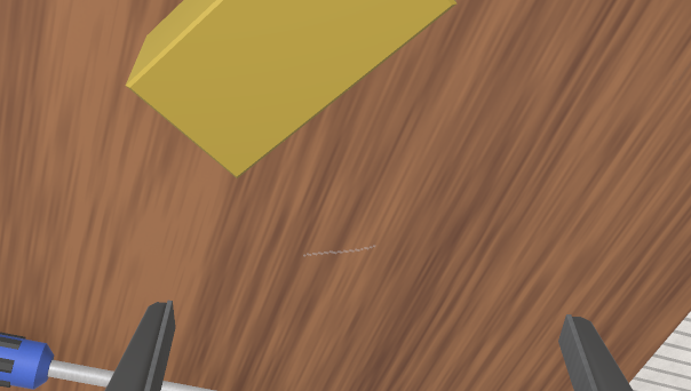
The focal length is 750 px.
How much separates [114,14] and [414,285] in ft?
0.383

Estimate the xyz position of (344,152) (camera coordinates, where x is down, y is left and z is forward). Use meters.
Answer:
(-0.011, 0.000, 0.200)

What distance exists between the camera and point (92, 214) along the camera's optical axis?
0.687 ft

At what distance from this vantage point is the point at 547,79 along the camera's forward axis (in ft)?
0.623

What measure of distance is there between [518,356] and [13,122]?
0.557ft

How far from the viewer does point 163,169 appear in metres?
0.201

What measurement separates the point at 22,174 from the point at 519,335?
0.518 feet

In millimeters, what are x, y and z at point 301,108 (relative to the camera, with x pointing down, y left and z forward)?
(-19, 10, 161)

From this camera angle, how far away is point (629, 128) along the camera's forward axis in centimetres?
20.0

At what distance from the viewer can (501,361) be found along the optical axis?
0.825 feet

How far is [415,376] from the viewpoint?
0.835 ft

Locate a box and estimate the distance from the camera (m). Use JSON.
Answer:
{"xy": [290, 24], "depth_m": 0.149}

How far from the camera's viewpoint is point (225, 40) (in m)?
0.151

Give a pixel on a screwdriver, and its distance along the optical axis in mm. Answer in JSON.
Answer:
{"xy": [1, 359], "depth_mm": 225}

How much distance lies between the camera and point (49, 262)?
0.219m
